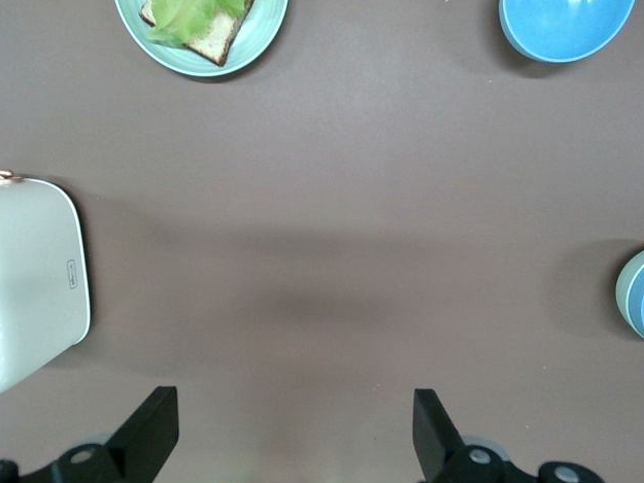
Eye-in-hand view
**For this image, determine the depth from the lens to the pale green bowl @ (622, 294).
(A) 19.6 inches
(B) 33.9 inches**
(A) 19.6 inches

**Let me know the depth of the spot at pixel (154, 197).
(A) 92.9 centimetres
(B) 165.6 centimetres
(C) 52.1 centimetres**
(C) 52.1 centimetres

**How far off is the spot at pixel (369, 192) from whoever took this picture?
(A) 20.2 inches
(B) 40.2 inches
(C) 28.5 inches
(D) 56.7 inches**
(A) 20.2 inches

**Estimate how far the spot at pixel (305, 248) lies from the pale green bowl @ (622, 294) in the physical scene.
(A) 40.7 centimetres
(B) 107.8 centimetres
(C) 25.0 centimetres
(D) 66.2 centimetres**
(A) 40.7 centimetres

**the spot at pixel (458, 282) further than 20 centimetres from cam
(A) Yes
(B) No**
(A) Yes

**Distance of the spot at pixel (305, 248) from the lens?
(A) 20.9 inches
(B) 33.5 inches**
(A) 20.9 inches

